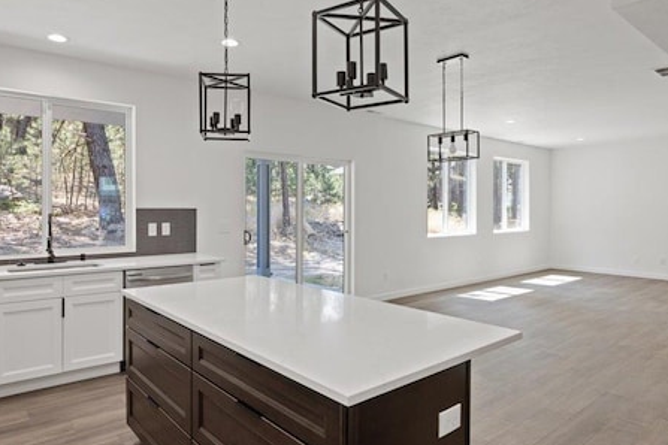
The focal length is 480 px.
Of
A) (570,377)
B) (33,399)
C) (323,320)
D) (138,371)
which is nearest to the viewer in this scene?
(323,320)

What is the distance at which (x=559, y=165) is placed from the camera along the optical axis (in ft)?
34.3

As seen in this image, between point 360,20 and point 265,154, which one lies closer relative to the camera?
point 360,20

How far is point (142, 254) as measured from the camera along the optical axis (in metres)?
4.50

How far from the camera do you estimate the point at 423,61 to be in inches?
168

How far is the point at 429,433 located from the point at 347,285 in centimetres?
484

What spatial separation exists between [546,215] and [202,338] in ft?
32.6

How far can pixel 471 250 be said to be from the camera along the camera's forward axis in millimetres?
8522

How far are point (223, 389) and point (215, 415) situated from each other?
0.14m

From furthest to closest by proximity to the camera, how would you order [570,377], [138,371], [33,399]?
1. [570,377]
2. [33,399]
3. [138,371]

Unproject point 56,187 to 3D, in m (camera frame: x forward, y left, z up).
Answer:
(4.12, 2.48, 0.31)

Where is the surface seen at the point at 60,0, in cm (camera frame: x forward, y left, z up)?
(287, 173, 140)

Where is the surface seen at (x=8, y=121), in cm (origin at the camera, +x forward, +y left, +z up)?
(384, 274, 85)

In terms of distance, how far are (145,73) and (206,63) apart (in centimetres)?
69

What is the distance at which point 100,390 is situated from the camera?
3632 millimetres

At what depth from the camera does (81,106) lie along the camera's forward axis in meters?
4.21

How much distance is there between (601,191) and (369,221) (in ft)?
19.0

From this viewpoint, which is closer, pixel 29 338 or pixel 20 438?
pixel 20 438

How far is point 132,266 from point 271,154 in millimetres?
2240

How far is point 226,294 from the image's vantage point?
8.57 ft

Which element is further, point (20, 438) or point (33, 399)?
point (33, 399)

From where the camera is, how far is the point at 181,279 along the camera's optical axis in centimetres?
419

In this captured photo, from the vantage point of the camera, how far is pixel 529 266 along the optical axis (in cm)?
1002
